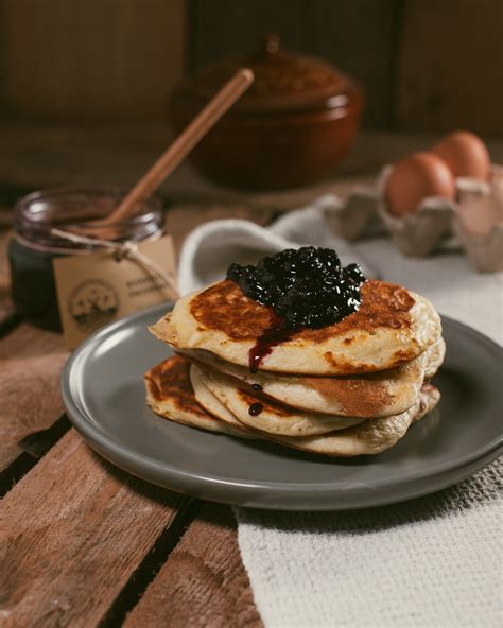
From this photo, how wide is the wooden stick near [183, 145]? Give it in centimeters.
1.0 cm
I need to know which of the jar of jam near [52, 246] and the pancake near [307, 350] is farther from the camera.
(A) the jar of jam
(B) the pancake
(A)
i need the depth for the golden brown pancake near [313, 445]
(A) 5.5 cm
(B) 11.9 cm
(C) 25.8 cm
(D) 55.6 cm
(D)
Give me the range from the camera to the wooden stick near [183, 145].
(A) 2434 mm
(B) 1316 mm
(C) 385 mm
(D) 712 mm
(D)
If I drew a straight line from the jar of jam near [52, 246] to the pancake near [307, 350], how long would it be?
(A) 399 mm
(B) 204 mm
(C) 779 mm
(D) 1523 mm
(B)
